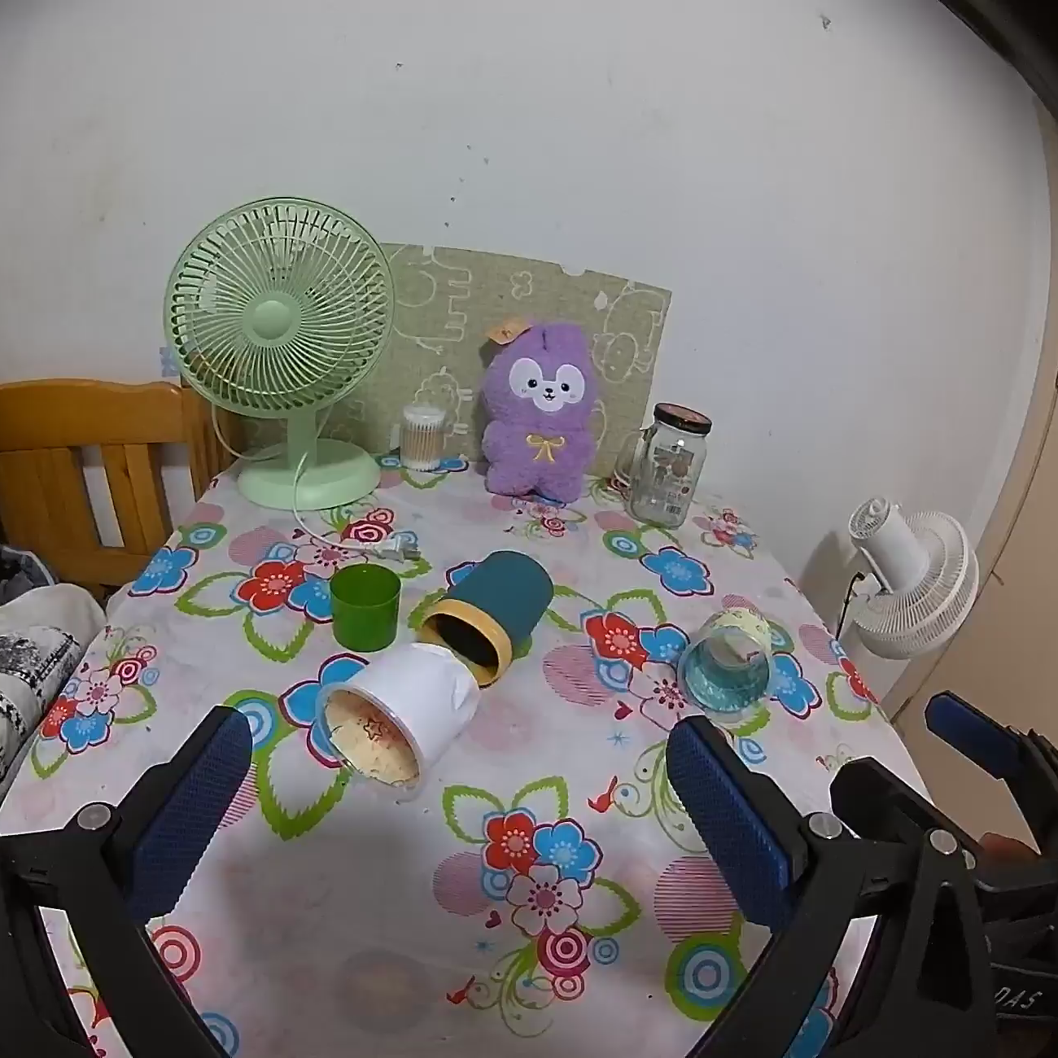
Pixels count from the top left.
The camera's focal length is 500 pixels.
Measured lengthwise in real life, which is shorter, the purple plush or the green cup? green cup
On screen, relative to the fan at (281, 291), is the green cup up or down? down
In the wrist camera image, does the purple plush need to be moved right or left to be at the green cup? left
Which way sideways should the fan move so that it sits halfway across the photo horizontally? right
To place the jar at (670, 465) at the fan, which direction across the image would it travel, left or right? left
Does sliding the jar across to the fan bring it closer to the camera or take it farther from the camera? closer
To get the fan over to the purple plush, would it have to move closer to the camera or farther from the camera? farther
